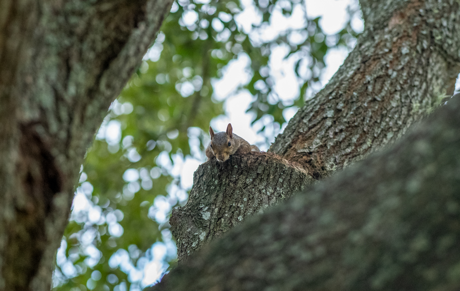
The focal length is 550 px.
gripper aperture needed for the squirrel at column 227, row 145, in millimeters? around 85 mm
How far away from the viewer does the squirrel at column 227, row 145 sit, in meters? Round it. around 0.94 m
